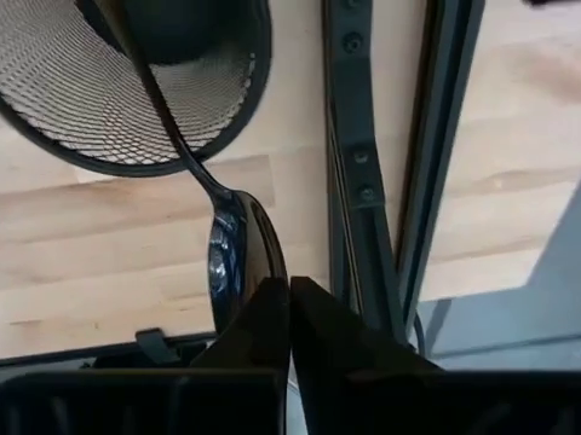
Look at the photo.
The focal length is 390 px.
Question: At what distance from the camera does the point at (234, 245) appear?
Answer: 125 mm

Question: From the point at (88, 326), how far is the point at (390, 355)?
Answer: 357 mm

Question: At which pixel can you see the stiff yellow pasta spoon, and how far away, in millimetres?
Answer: I can't see the stiff yellow pasta spoon here.

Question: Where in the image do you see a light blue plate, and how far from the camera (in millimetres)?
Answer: I don't see a light blue plate.

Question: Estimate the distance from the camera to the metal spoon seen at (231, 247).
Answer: 125 mm

